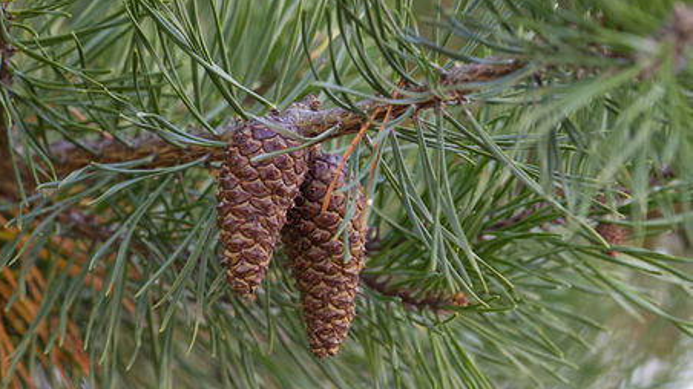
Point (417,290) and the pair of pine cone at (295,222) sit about 6.2 cm from each other.
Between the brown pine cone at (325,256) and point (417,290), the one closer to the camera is the brown pine cone at (325,256).
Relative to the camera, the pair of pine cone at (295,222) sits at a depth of 34.3 cm.
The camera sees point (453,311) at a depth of 38.8 cm.
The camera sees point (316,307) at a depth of 34.0 cm.
